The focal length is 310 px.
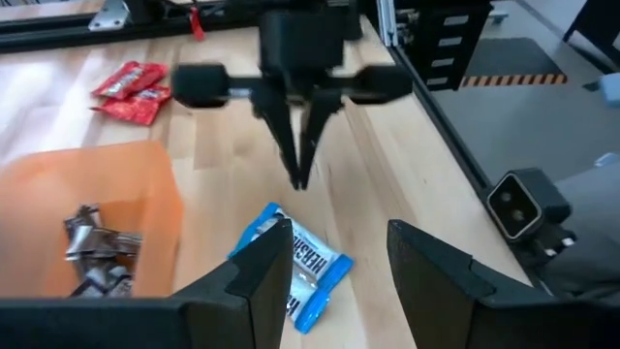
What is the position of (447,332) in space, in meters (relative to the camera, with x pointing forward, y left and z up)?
(0.068, -0.029, -0.034)

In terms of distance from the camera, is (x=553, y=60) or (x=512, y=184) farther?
(x=553, y=60)

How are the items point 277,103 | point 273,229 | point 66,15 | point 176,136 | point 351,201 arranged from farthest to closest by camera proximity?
1. point 66,15
2. point 176,136
3. point 351,201
4. point 277,103
5. point 273,229

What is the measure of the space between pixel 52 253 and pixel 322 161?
25.9 cm

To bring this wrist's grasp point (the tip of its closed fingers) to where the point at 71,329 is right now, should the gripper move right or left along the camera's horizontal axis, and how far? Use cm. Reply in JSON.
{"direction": "left", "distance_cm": 3.8}

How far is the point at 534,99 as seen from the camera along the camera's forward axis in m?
1.642

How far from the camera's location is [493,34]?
6.758 feet

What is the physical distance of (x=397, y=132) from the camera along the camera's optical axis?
0.357 metres

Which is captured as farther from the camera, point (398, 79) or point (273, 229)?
point (398, 79)

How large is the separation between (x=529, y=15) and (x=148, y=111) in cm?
274.8

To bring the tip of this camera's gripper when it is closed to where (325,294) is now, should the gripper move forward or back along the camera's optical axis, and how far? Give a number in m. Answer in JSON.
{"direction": "forward", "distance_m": 0.123}

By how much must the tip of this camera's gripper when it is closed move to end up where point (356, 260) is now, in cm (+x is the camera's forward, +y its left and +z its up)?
(15.3, -2.6, -5.0)

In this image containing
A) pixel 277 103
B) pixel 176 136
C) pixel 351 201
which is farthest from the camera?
pixel 176 136

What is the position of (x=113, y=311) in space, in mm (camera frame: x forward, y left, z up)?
(35, 22, -15)

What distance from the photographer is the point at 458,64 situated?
0.629 meters

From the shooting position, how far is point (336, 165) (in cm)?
32.8

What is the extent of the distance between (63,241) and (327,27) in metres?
0.290

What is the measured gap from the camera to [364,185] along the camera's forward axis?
31.1cm

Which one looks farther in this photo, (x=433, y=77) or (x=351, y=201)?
(x=433, y=77)

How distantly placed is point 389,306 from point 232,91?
0.675ft

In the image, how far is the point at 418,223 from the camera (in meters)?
0.283

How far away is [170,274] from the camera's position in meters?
0.252

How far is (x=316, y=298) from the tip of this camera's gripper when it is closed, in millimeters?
139

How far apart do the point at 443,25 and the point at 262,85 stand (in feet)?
1.551

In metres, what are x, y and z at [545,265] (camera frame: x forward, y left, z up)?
(0.251, -0.188, -0.071)

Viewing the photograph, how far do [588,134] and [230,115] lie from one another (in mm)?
1781

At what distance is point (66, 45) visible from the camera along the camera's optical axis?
1.603 ft
